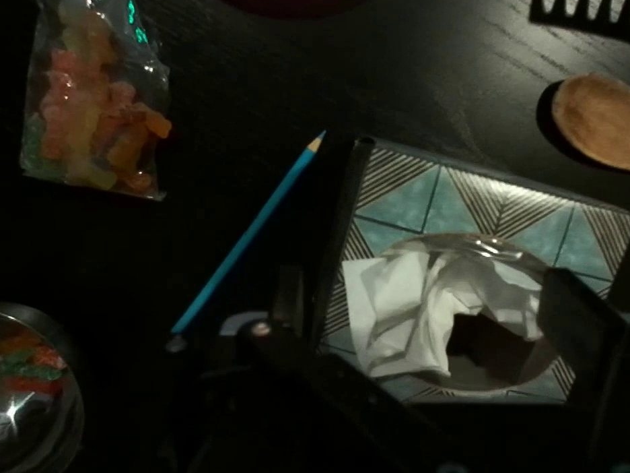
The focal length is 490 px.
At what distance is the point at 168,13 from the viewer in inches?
11.74

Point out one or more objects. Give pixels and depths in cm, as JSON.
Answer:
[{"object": "blue pencil", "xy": [248, 236], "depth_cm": 32.4}, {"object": "candy bag", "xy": [94, 120], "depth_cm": 29.0}, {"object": "white crumpled paper towel", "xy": [404, 310], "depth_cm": 20.2}]

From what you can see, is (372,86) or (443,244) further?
(372,86)

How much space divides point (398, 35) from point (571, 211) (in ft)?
0.538

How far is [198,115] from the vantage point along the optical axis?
310 millimetres

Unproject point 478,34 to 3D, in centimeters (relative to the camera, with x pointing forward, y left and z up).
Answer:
(29.9, -10.0, 12.3)

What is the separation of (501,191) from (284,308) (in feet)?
0.351

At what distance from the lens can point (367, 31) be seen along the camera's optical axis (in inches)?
11.80

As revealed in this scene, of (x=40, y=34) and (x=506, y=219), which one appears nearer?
(x=506, y=219)

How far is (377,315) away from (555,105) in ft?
0.629

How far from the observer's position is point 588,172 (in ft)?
1.033

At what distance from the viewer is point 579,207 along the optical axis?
19.1cm

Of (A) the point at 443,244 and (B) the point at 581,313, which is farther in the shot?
(A) the point at 443,244

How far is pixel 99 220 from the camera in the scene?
1.062 ft

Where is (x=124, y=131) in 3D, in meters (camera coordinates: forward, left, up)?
(0.290, 0.111, 0.061)

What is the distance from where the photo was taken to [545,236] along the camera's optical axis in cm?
19.3

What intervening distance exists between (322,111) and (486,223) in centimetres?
15.1

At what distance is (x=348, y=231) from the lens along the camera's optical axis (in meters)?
0.196
